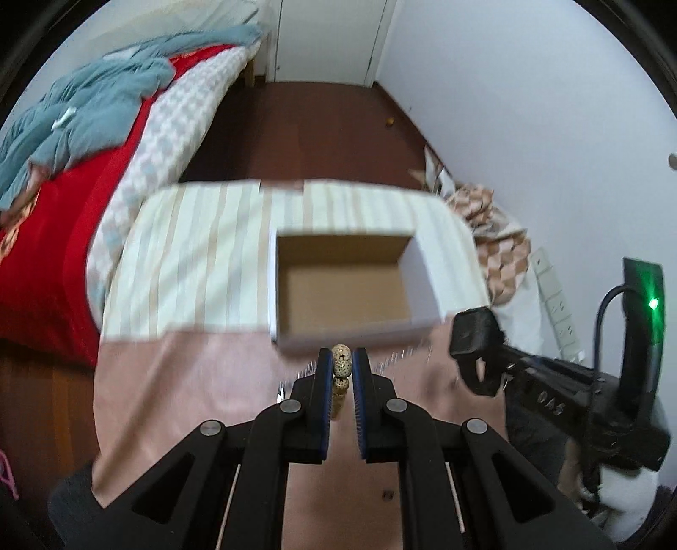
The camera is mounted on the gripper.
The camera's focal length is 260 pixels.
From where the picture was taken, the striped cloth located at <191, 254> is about 31.8 cm away.
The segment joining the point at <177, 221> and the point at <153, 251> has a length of 6.3 cm.
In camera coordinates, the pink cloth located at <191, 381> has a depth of 24.9 cm.
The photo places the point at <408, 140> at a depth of 141.3 cm.
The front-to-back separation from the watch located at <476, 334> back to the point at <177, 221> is 17.4 cm.
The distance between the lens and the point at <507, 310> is 70.6 cm.
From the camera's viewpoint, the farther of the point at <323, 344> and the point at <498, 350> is the point at <323, 344>.
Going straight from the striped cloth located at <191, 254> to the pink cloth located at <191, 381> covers 17.2 cm.
